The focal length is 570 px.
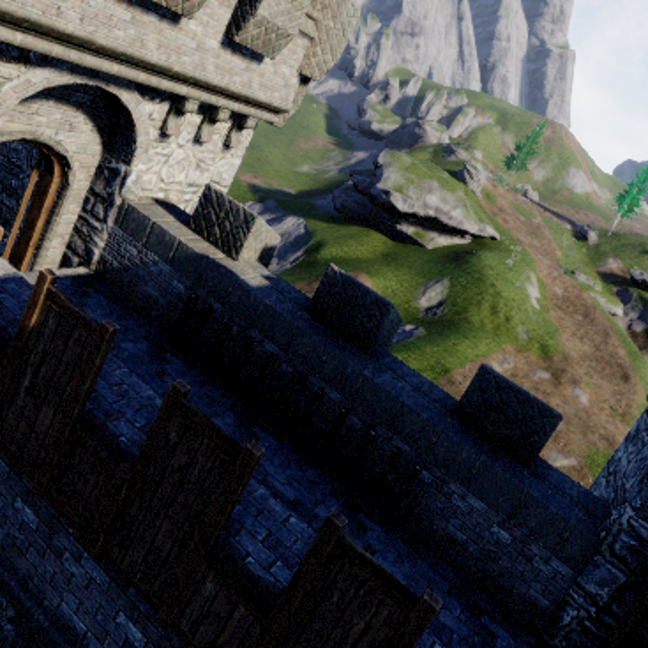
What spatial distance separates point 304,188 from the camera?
68.7m

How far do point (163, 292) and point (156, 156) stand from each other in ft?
8.97

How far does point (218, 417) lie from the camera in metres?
9.37

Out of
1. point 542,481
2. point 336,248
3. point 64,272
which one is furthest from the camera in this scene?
point 336,248

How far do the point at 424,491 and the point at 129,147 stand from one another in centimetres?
790

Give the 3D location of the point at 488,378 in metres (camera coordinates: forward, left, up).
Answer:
(8.80, -2.53, -0.78)

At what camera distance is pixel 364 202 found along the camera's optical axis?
53495 millimetres

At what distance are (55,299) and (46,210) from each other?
542 centimetres

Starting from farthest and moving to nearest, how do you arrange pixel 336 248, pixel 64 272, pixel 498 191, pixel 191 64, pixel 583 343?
pixel 498 191 > pixel 336 248 > pixel 583 343 > pixel 64 272 > pixel 191 64

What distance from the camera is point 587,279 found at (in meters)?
53.0

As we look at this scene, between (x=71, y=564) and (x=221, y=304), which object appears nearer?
(x=71, y=564)

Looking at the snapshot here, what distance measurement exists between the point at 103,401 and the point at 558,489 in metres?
6.45

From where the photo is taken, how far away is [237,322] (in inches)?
393

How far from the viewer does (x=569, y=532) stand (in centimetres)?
804

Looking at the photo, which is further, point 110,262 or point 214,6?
point 110,262

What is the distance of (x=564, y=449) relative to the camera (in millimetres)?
32677

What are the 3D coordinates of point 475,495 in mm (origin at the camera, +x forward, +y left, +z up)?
(8559, -2210, -2398)

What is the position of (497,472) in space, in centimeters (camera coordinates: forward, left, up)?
(835, -247, -204)

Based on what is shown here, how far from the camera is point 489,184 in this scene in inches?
2575

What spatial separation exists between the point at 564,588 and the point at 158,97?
10.1 meters

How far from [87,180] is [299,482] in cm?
694

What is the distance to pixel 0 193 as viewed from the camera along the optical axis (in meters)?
14.7

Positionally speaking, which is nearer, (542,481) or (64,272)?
(542,481)
